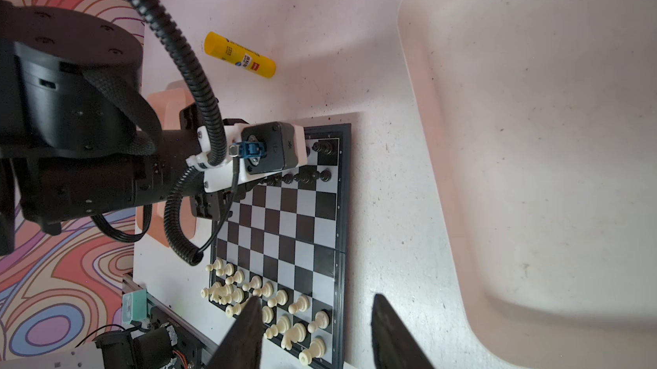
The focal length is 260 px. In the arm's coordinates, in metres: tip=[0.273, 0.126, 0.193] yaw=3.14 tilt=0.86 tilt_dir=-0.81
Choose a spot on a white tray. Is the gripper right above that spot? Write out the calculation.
White tray: pixel (560, 129)
Going straight down, the gripper lands at: (437, 238)
Gap right in the picture ≈ 0.087 m
Gap up in the picture ≈ 0.080 m
Picture right, in the arm's axes = (cos(yaw), sin(yaw)) = (cos(3.14), sin(3.14)) = (-1.000, 0.002)
Picture up, in the arm's axes = (-sin(yaw), cos(yaw)) = (-0.002, -1.000)
Move = gap right * picture right + gap up * picture up = 0.087 * (-1.000, 0.002) + 0.080 * (-0.002, -1.000) = (-0.087, -0.080) m
New position = tip + move = (0.273, 0.126) + (-0.087, -0.080) = (0.186, 0.046) m
Length of the move = sqrt((-0.087)^2 + (-0.080)^2) = 0.118 m
Lined up (within 0.02 m)? 0.118 >= 0.02, so no
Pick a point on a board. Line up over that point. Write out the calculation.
Board: pixel (304, 226)
Going straight down, the gripper lands at: (437, 238)
Gap right in the picture ≈ -0.137 m
Gap up in the picture ≈ 0.003 m
Picture right, in the arm's axes = (cos(yaw), sin(yaw)) = (cos(3.14), sin(3.14)) = (-1.000, 0.002)
Picture up, in the arm's axes = (-sin(yaw), cos(yaw)) = (-0.002, -1.000)
Move = gap right * picture right + gap up * picture up = -0.137 * (-1.000, 0.002) + 0.003 * (-0.002, -1.000) = (0.137, -0.003) m
New position = tip + move = (0.273, 0.126) + (0.137, -0.003) = (0.410, 0.123) m
Length of the move = sqrt(0.137^2 + (-0.003)^2) = 0.137 m
Lined up before moving (within 0.02 m)? 0.137 >= 0.02, so no
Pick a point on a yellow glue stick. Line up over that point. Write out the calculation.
Yellow glue stick: pixel (240, 55)
Going straight down, the gripper lands at: (437, 238)
Gap right in the picture ≈ -0.205 m
Gap up in the picture ≈ 0.200 m
Picture right, in the arm's axes = (cos(yaw), sin(yaw)) = (cos(3.14), sin(3.14)) = (-1.000, 0.002)
Picture up, in the arm's axes = (-sin(yaw), cos(yaw)) = (-0.002, -1.000)
Move = gap right * picture right + gap up * picture up = -0.205 * (-1.000, 0.002) + 0.200 * (-0.002, -1.000) = (0.205, -0.200) m
New position = tip + move = (0.273, 0.126) + (0.205, -0.200) = (0.478, -0.074) m
Length of the move = sqrt(0.205^2 + (-0.200)^2) = 0.286 m
Lined up before moving (within 0.02 m)? 0.286 >= 0.02, so no
